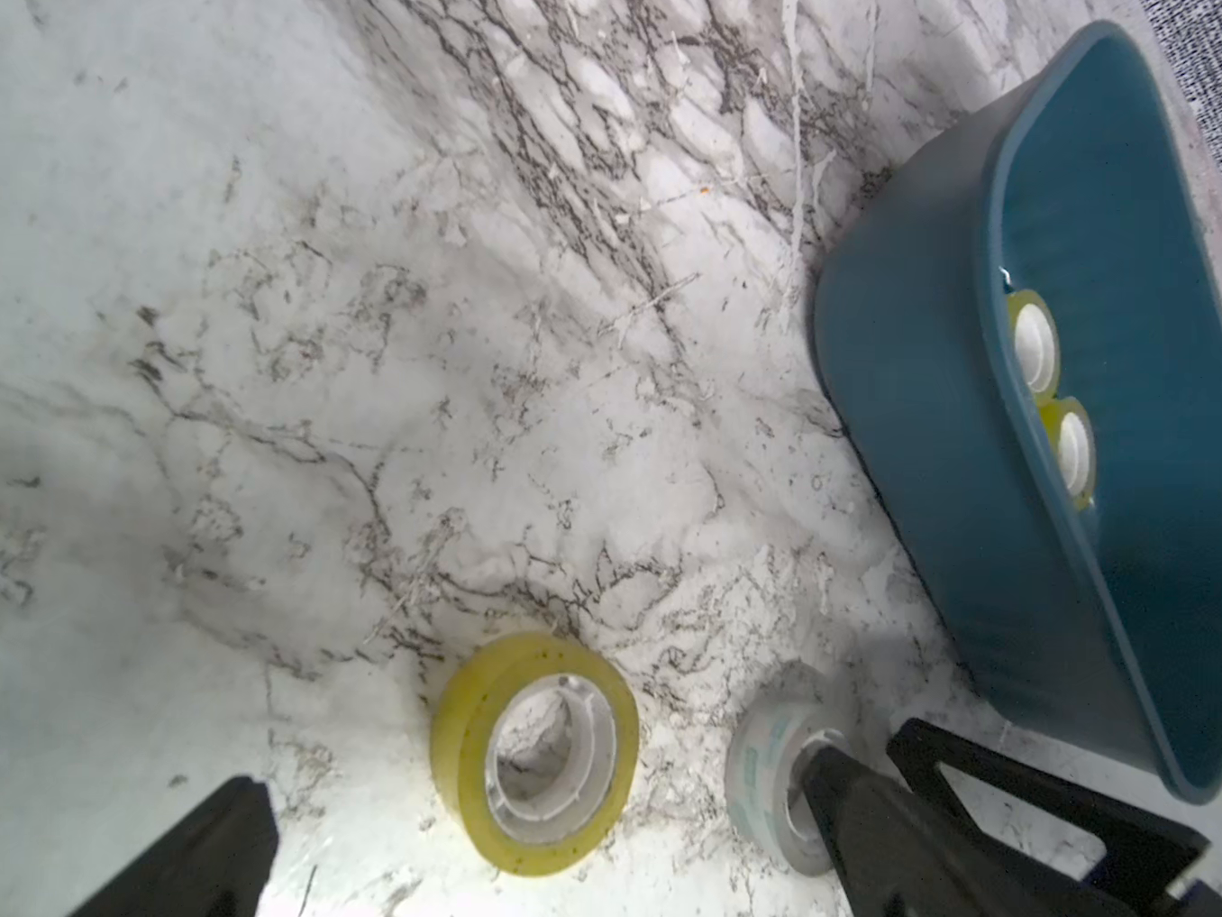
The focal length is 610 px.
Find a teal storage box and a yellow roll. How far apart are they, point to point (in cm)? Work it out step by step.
Teal storage box: pixel (1097, 608), depth ~ 17.5 cm
Yellow roll: pixel (532, 833), depth ~ 13.7 cm
Gap across the image ~ 16.7 cm
Depth gap = 17.5 - 13.7 = 3.8 cm
Distance = sqrt(gap across the image**2 + depth gap**2) = sqrt(16.7**2 + 3.8**2) = 17.1 cm
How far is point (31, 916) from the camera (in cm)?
10.4
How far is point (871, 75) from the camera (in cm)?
24.0
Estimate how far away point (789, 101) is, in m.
0.215
